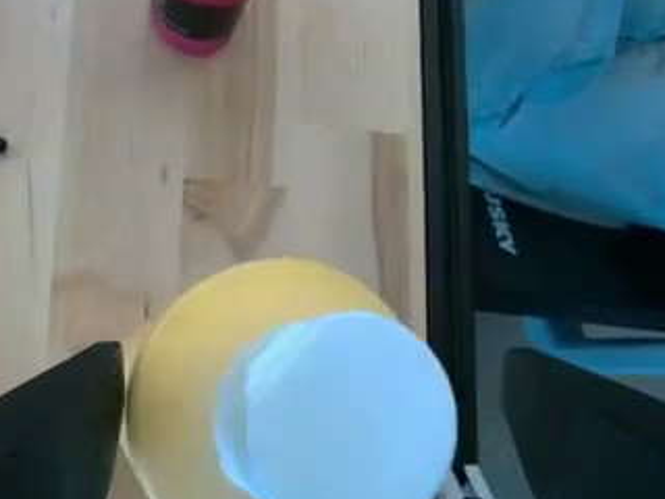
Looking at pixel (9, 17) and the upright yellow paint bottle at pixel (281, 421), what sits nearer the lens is the upright yellow paint bottle at pixel (281, 421).
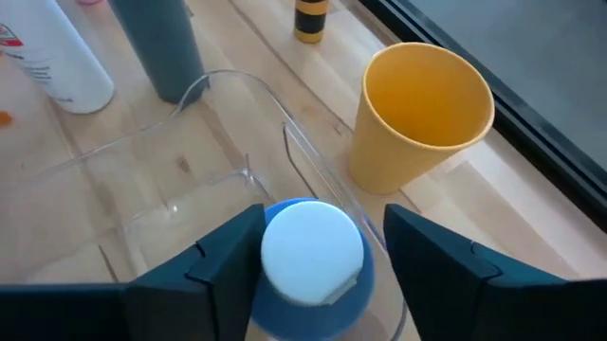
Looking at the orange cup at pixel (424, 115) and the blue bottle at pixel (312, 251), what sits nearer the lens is the blue bottle.
